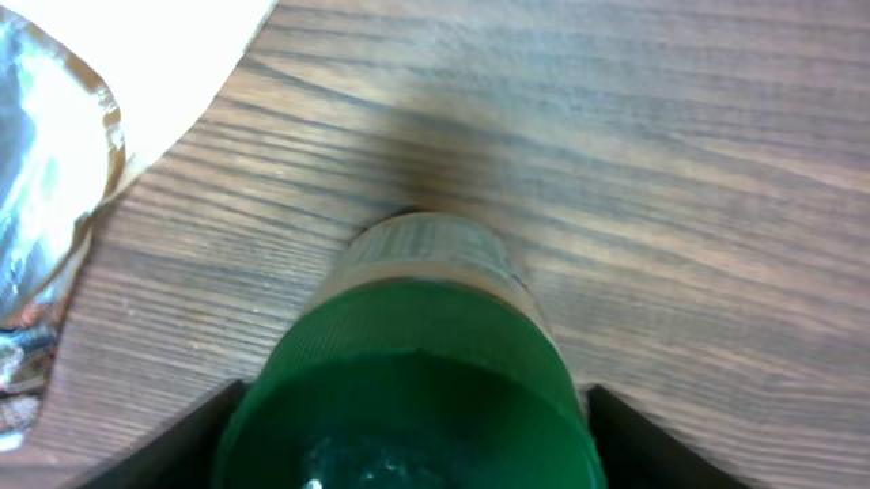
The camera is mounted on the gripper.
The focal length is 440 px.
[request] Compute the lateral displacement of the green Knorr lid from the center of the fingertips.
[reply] Left by 0.002 meters
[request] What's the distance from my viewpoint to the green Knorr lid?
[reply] 0.058 meters
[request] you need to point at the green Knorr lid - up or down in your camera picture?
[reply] Up
